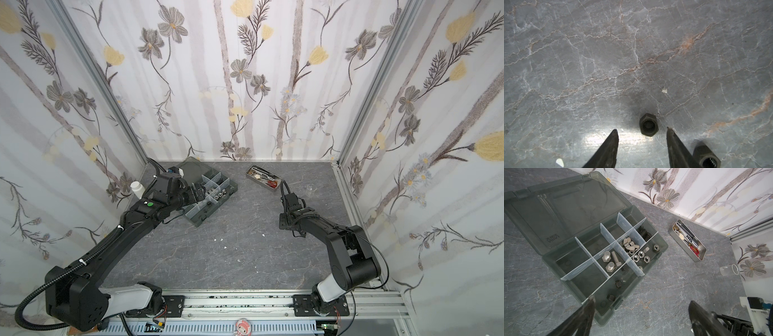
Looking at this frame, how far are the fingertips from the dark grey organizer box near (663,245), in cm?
around 28.7 centimeters
